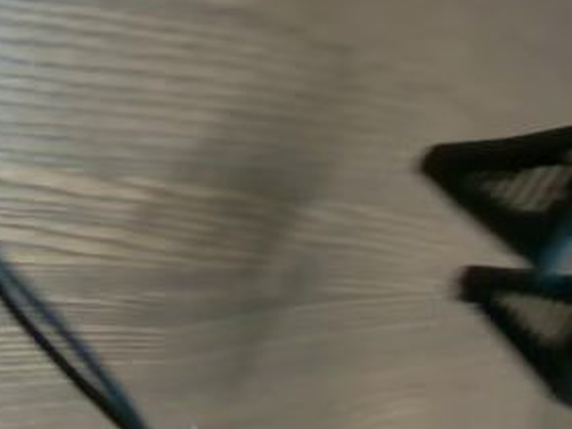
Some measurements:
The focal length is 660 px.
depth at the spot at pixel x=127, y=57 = 37 centimeters.
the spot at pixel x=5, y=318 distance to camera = 32 centimeters.
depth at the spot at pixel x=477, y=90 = 69 centimeters.
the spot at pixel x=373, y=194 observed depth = 57 centimeters.
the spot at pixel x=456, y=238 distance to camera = 69 centimeters.
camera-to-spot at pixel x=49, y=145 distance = 34 centimeters.
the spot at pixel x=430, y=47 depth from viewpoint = 62 centimeters.
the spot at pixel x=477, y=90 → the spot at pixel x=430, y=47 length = 10 centimeters.
